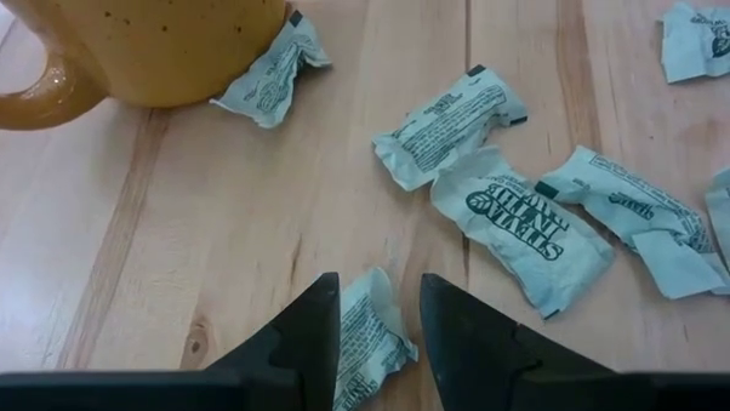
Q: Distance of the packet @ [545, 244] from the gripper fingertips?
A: About 5.1 centimeters.
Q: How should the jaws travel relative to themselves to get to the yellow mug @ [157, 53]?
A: 7.6 centimeters to the left / 6.4 centimeters up / 5.2 centimeters forward.
